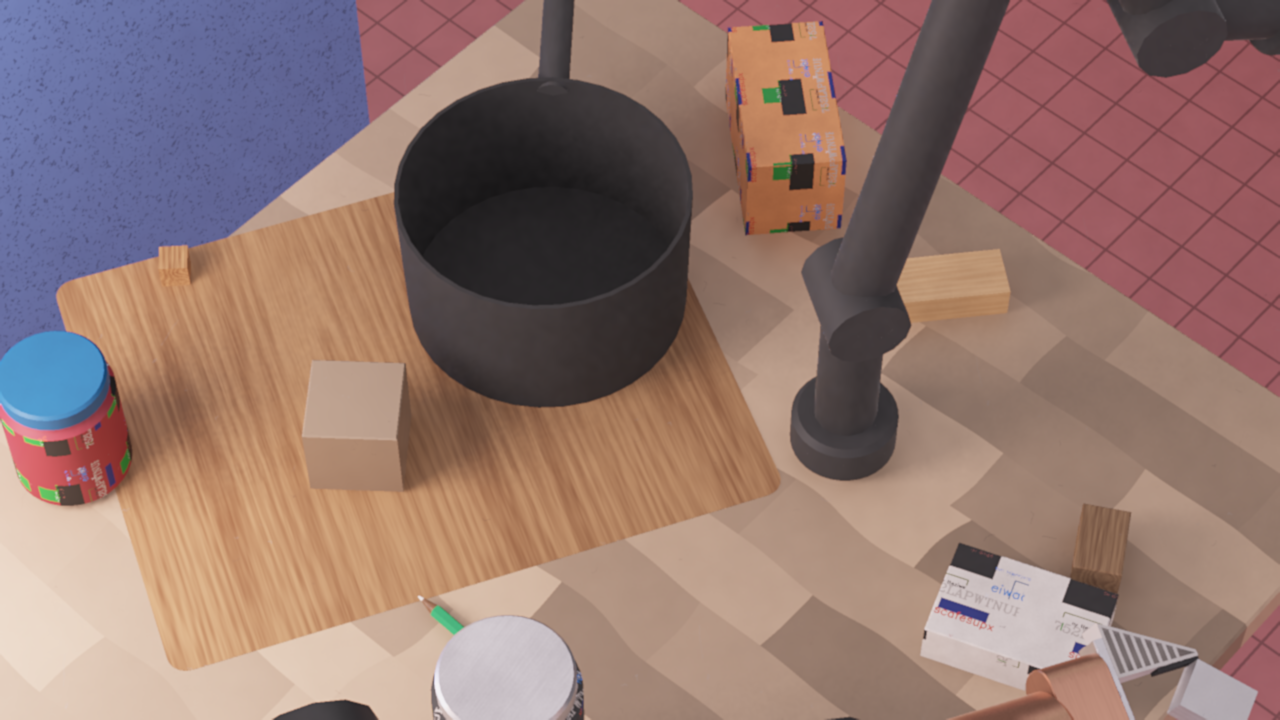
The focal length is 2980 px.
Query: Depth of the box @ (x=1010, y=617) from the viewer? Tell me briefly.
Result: Approximately 1.89 m.
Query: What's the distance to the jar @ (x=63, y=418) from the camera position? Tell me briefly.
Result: Close to 1.90 m.
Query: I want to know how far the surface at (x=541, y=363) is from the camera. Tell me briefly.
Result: 1.98 m.
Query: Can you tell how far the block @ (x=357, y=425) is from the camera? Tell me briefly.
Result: That's 1.94 m.
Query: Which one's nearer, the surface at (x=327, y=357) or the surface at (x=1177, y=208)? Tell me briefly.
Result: The surface at (x=327, y=357), by the look of it.
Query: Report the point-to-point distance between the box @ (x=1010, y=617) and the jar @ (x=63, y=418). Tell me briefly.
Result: Somewhere around 0.61 m.
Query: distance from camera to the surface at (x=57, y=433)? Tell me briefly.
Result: Around 1.91 m.
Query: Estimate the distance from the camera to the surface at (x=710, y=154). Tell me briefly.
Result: Approximately 2.16 m.
